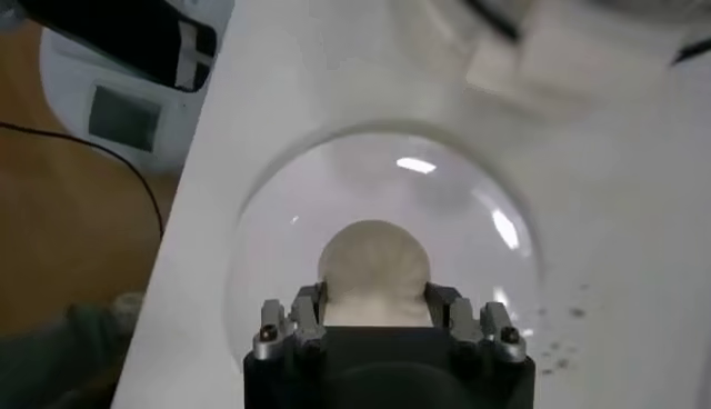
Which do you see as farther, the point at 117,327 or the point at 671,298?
the point at 117,327

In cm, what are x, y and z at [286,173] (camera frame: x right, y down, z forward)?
(-7.1, -3.1, 35.0)

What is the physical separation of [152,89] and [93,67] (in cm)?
15.0

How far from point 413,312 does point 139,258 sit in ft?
3.807

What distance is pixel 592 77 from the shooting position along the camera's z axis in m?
0.199

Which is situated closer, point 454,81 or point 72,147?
point 454,81

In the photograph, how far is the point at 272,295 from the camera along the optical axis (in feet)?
1.210

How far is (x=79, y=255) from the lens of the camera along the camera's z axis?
3.690 feet

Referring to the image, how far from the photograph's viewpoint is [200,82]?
34.26 inches

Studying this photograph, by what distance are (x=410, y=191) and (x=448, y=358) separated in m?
0.234

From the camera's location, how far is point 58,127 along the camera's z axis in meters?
1.100

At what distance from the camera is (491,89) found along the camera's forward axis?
10.14 inches

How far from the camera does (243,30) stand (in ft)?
1.249

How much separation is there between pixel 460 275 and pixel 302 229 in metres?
0.168

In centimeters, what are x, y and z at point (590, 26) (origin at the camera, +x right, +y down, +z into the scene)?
(12.2, -9.5, 19.1)

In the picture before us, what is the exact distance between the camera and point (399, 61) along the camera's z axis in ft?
1.251

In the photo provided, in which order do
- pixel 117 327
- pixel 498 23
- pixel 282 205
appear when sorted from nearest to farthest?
pixel 498 23
pixel 282 205
pixel 117 327

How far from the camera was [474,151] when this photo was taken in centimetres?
38.2

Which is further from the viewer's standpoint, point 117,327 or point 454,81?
point 117,327

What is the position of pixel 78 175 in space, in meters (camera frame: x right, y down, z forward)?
(-0.881, -0.097, 1.127)

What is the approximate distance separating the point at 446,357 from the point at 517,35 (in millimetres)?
199

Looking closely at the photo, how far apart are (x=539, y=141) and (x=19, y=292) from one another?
148.5 cm

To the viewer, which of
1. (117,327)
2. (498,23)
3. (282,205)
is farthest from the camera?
(117,327)
